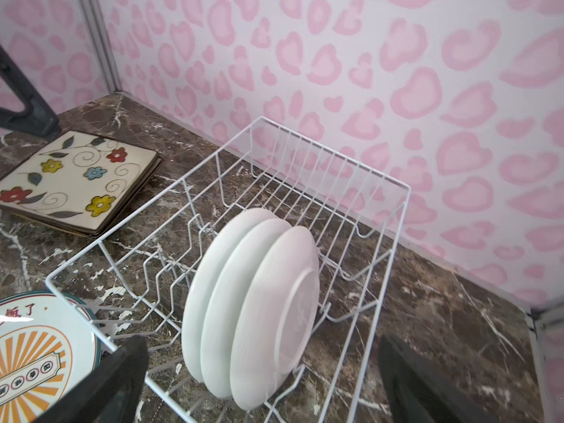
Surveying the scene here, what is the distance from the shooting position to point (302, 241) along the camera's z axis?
275 mm

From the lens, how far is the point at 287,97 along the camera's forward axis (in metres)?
0.500

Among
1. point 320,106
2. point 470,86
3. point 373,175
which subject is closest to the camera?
point 470,86

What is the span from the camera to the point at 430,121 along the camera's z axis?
0.419 m

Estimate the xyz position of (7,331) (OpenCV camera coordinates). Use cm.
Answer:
(-35.4, 14.4, 27.2)

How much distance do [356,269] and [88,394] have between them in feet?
1.490

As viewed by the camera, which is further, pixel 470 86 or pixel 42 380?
pixel 470 86

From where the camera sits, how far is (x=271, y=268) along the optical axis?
8.98 inches

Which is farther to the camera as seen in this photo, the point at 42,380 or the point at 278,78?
the point at 278,78

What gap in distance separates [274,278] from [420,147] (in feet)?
1.230

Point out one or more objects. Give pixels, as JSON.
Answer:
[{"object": "white wire dish rack", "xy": [328, 150]}]

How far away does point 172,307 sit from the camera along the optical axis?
34.7 centimetres

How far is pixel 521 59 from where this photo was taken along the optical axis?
0.338 metres

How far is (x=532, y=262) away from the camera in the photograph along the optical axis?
478 millimetres

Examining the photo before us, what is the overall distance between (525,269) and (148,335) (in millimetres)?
674

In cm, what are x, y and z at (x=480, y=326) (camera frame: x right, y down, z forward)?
(34.7, 18.9, 45.0)

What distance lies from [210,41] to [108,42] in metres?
0.370

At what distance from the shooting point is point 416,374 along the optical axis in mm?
76
